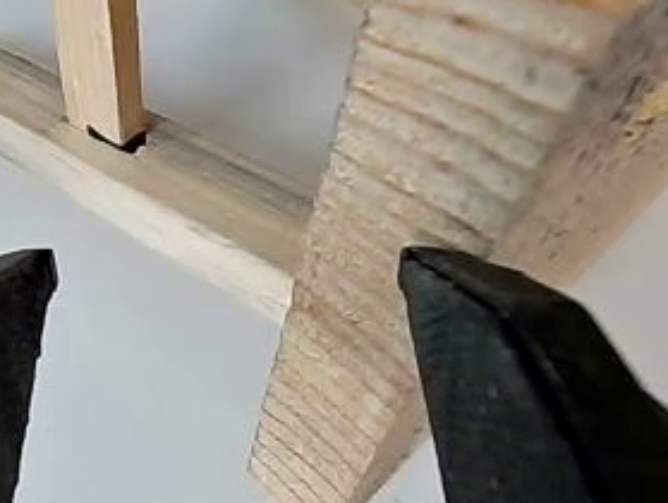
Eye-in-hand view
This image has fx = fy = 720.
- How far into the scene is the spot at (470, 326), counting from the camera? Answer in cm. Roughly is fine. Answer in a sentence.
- The camera is 8 cm from the spot at (470, 326).
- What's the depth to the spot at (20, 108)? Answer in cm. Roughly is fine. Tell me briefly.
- Estimated at 24 cm.
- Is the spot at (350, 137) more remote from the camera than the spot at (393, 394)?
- No
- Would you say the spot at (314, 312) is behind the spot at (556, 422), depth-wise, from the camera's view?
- Yes
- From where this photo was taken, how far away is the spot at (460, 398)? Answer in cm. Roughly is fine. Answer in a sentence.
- It's about 8 cm away.
